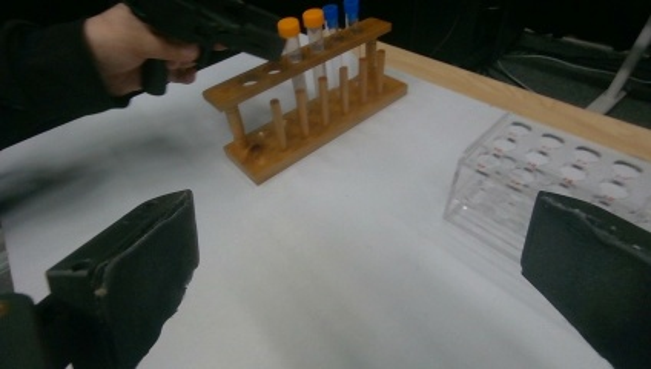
closer to viewer point 255,99 vs point 450,63: point 255,99
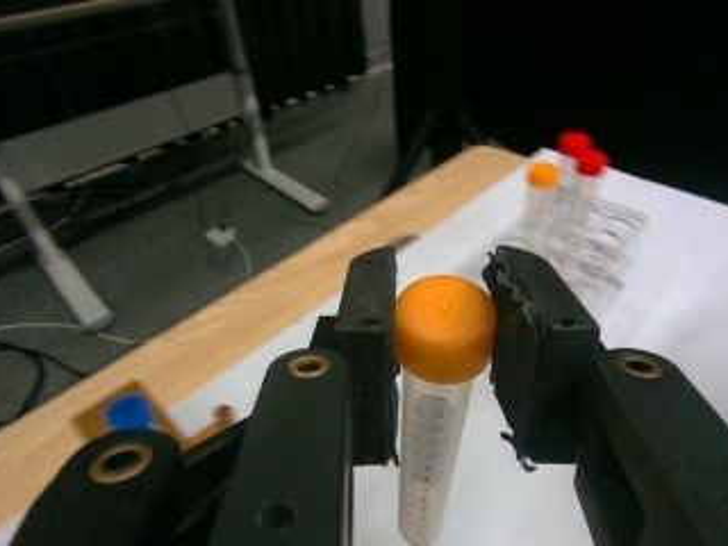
closer to viewer point 394,151 vs point 119,351: point 119,351
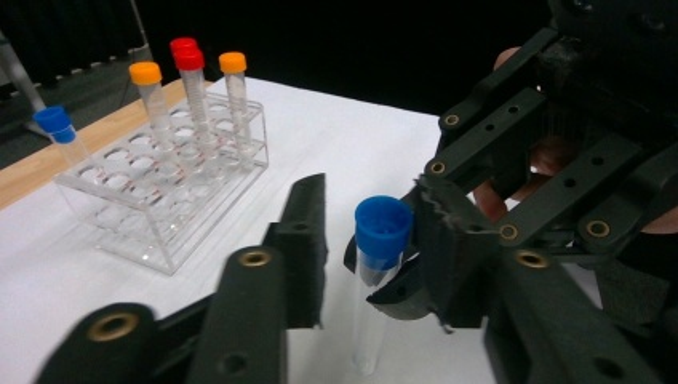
closer to viewer point 51,130 vs point 72,16: point 51,130
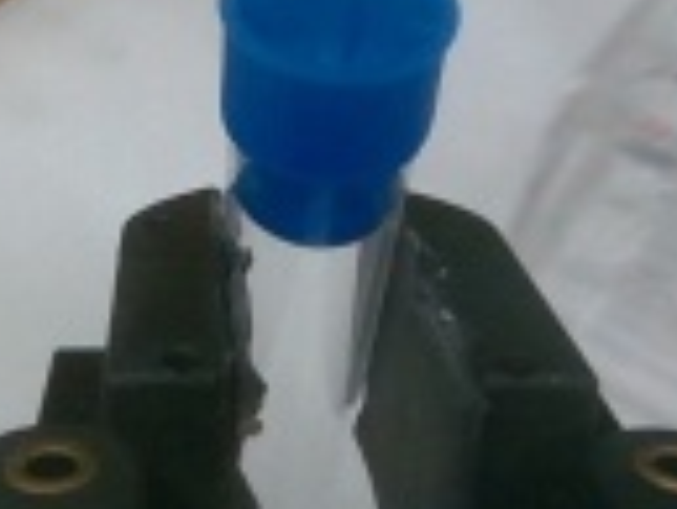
closer to viewer point 569,28 vs point 432,406: point 432,406
